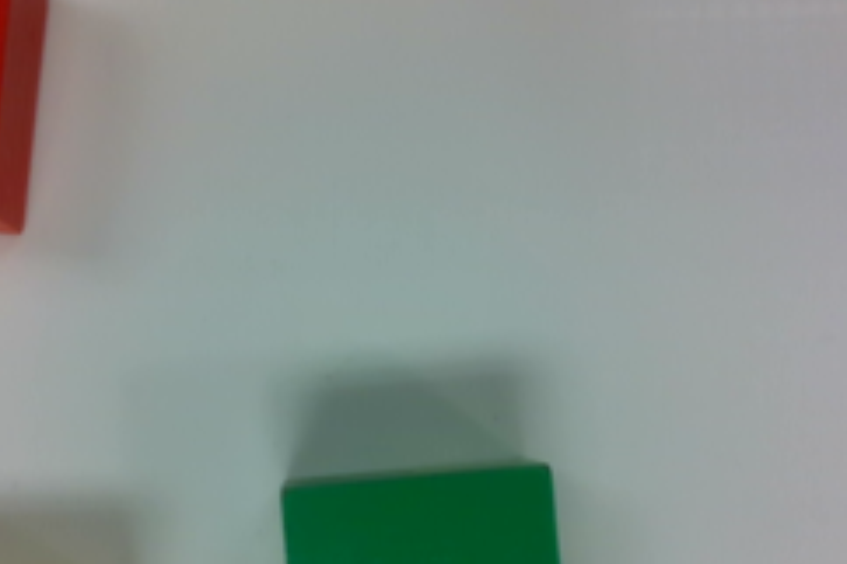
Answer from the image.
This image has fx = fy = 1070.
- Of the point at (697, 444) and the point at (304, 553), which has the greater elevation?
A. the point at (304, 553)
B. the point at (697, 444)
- A. the point at (304, 553)
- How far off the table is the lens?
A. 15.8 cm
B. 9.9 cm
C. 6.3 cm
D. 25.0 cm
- D. 25.0 cm
